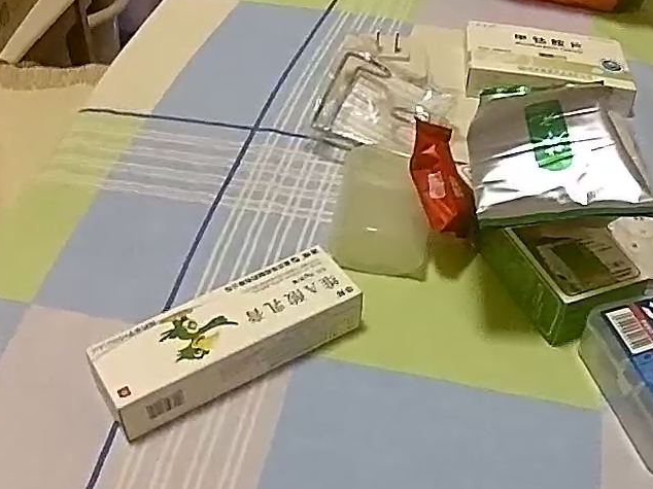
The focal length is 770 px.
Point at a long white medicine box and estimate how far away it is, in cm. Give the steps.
Pixel: (227, 351)
Opposite edges: (206, 293), (250, 382)
Size in pixels = sqrt((250 - 206)^2 + (382 - 293)^2) = 99 px
True size ≈ 4.5 cm
Depth = focal length * true size / size in pixels = 770 * 4.5 / 99 = 35.0 cm
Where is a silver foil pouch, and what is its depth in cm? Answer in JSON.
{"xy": [556, 152], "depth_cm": 34.6}
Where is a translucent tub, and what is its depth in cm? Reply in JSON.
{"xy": [379, 212], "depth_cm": 42.6}
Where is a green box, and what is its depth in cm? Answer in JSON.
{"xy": [554, 276], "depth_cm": 37.1}
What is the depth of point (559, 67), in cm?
51.2
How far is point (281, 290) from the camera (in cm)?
35.2
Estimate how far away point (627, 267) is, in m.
0.384
